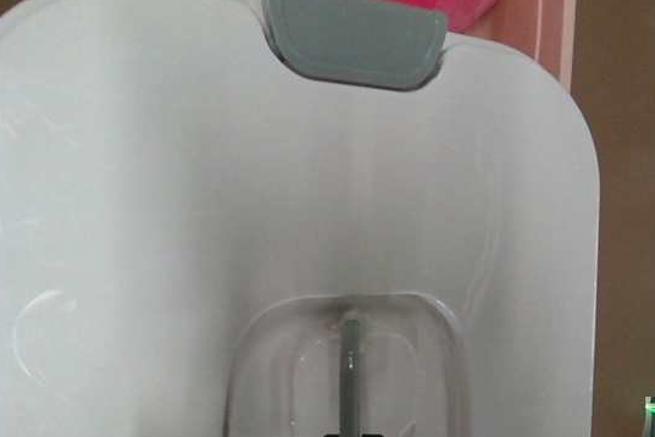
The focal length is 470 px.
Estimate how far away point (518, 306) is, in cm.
20.0
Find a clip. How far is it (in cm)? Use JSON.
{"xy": [356, 38], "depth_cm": 17.2}
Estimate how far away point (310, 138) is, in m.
0.18
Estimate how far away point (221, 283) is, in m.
0.17
